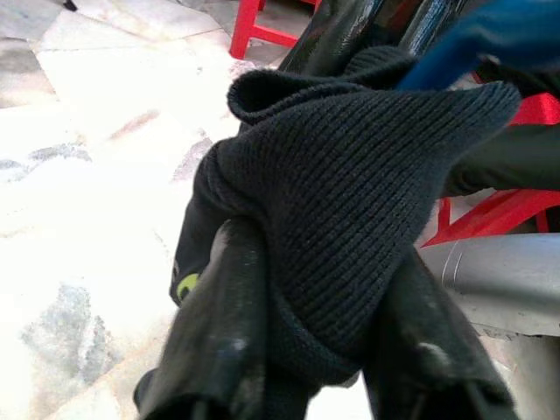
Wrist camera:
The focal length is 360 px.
what is distance of point column 182, row 56 to the camera
Reply in plain English.
46.9 inches from the camera.
From where this photo was taken, how far away is point column 108, row 381? Reply in plain English.
About 27.4 inches.
Work out how far point column 150, row 173 is from the camera's viewpoint. Reply in plain English.
37.3 inches.
I need the actual distance from point column 105, row 269 to point column 18, row 154, not the on-screen one. Reply in plain English.
Just about 15.7 inches.
What's the straight distance from point column 150, row 173 over to point column 182, row 56? Reply in plain English.
About 19.3 inches apart.
Which of the two, point column 305, row 288 or point column 6, row 150, is further from the camera? Reply in plain English.
The more distant is point column 6, row 150.
Along the viewing direction, how far away is point column 18, row 154? Reply in plain English.
About 35.2 inches.
